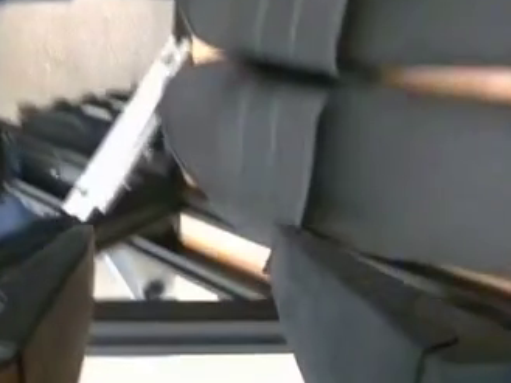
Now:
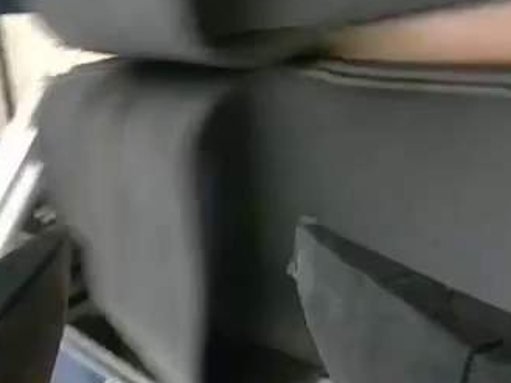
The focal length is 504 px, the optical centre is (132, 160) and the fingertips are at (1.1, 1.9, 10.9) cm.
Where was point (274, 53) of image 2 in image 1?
[352, 76]
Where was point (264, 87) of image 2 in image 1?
[351, 99]
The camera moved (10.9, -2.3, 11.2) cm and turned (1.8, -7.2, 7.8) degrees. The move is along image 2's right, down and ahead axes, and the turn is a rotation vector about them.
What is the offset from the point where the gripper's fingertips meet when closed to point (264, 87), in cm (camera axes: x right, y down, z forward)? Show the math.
Match in image 1: (351, 99)
Lens distortion: small
With the camera's turn undone = (351, 99) rotated by (-1.8, 7.2, -7.8) degrees = (420, 76)
Disparity in x = 420 − 264 = 156 px
Pixels from centre = 420 − 132 = 288 px
Depth = (focal length × move right − pixels from centre × move ahead) / disparity = (504 × 10.9 − 288 × 11.2) / 156 = (5493.6 − 3225.6) / 156 = 2268 / 156 = 14.5 cm
Right of the camera = (x − centre x) × depth / focal length = (264 − 132) × 14.5 / 504 = 3.8 cm
Down from the camera = (y − centre y) × depth / focal length = (87 − 160) × 14.5 / 504 = -2.1 cm
From the fingertips = (right, down, depth) − fingertips = (3.8, -2.1, 14.5) − (1.1, 1.9, 10.9) = (2.7, -4.0, 3.6) cm
Would closing now pinch that exact spot? no
